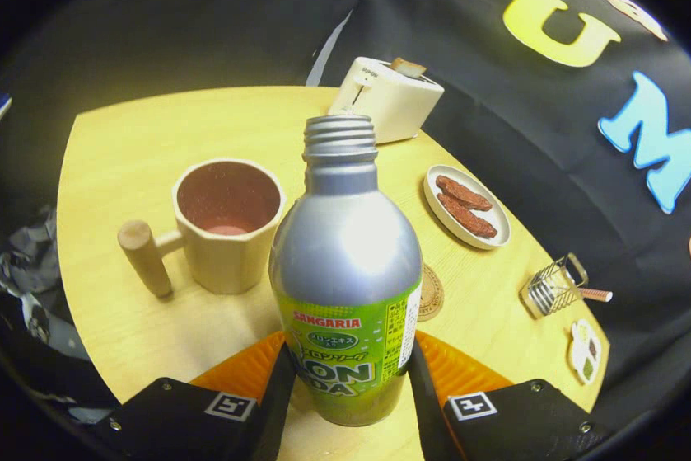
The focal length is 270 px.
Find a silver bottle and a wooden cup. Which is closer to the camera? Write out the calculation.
Silver bottle: at (346, 269), depth ≈ 8.4 cm
Wooden cup: at (229, 223), depth ≈ 27.8 cm
Compare the depths: 8.4 < 27.8
Closer: silver bottle
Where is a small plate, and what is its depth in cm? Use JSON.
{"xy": [466, 206], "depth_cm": 45.5}
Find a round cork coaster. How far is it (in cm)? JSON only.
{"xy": [430, 294], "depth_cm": 31.6}
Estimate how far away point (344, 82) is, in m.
0.44
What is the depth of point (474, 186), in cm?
51.6
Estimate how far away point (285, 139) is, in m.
0.44
